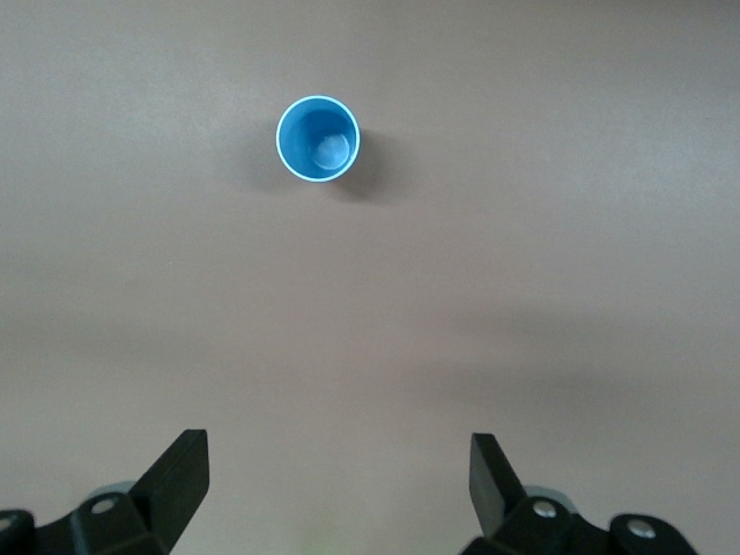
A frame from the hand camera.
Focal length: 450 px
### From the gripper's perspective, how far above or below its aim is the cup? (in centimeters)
Up by 18.0cm

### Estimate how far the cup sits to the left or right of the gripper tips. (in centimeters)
Left by 5.0cm

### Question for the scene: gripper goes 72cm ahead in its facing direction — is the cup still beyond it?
No

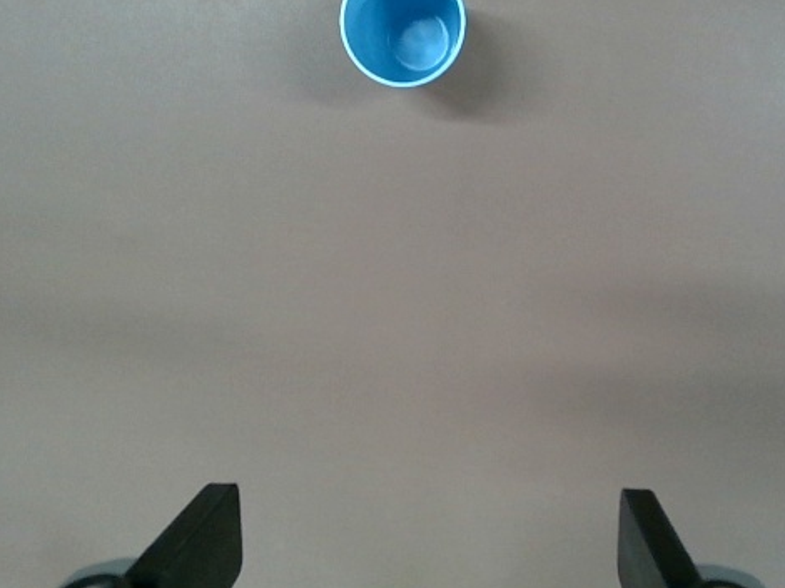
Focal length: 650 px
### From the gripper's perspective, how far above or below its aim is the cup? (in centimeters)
Up by 21.5cm

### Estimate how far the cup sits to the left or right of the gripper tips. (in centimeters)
Left by 4.3cm

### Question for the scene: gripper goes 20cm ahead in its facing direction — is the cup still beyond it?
Yes

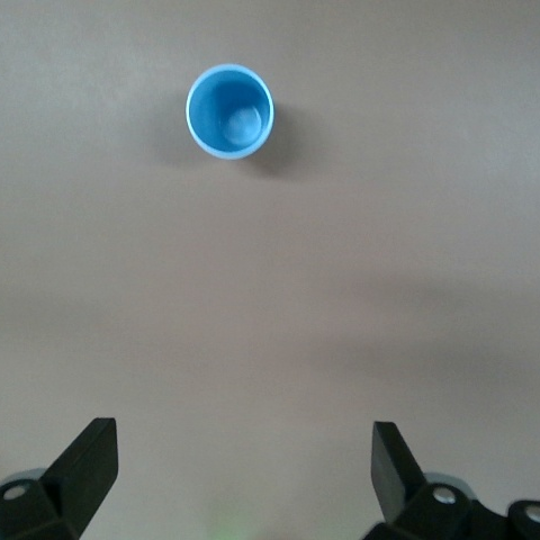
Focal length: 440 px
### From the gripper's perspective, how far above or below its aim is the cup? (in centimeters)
Up by 20.4cm

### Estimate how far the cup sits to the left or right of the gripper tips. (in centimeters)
Left by 3.7cm

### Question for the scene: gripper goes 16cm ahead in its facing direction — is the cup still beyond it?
Yes

